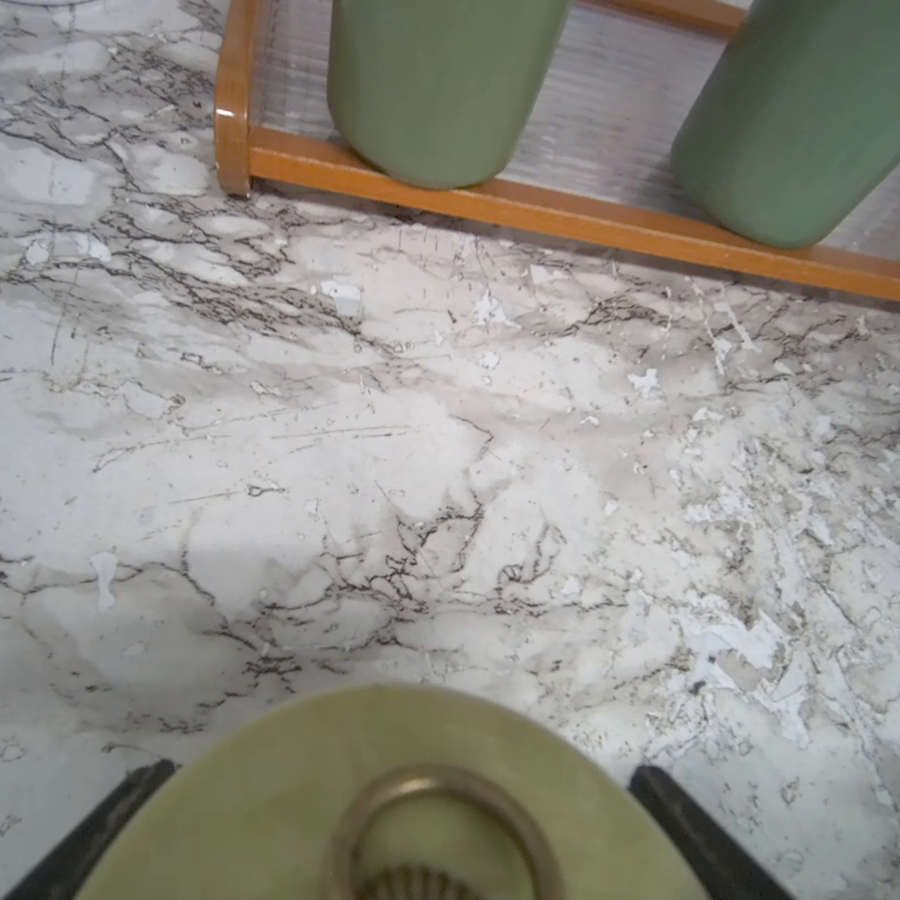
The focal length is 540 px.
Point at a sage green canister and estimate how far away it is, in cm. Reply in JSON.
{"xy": [434, 74], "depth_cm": 15.9}
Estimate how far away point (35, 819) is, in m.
0.125
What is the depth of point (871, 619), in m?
0.193
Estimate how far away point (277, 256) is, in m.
0.201
